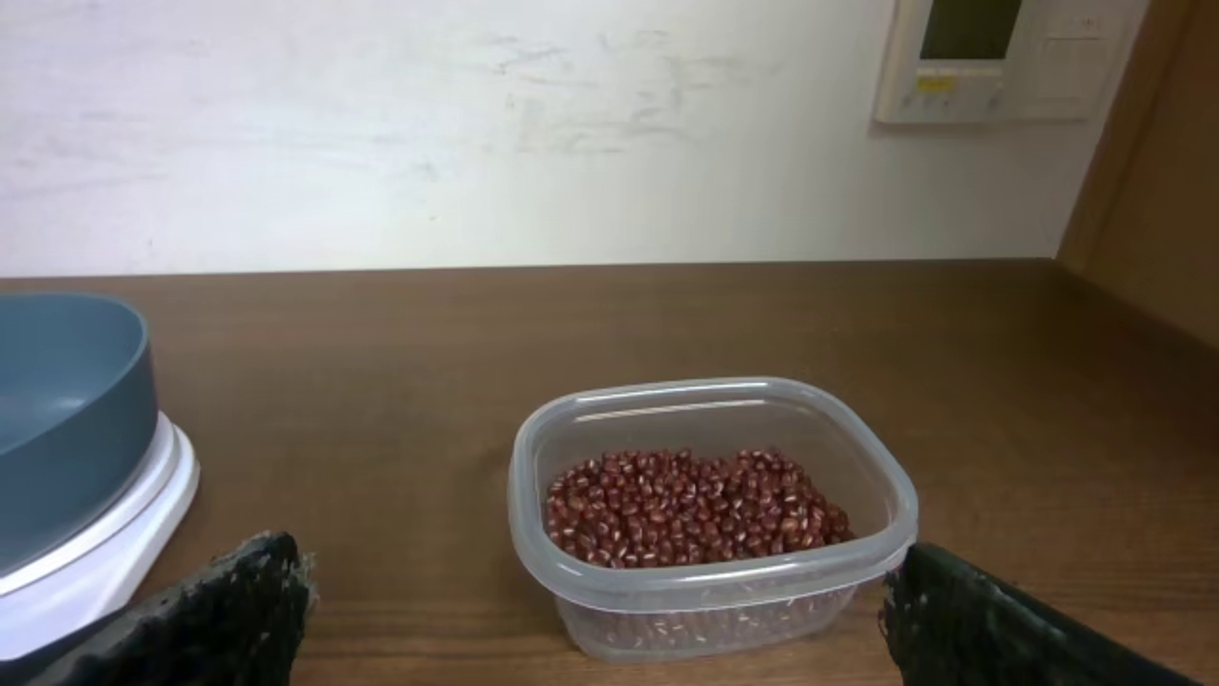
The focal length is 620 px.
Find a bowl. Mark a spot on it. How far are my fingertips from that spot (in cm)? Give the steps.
Where the fingertips would meet: pixel (602, 569), depth ≈ 9.5 cm
Bowl: pixel (671, 612), depth ≈ 21.1 cm
Forward = object depth − fingertip depth = 21.1 − 9.5 = 11.6 cm
Right of the fingertips ≈ 2.3 cm
Down from the fingertips ≈ 5.8 cm
Total distance = √(forward² + right² + down²) = √(11.6² + 2.3² + 5.8²) = 13.2 cm
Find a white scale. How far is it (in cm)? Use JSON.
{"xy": [79, 582], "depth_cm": 26.3}
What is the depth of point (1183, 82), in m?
0.546
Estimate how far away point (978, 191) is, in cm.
62.9
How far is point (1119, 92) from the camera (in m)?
0.586
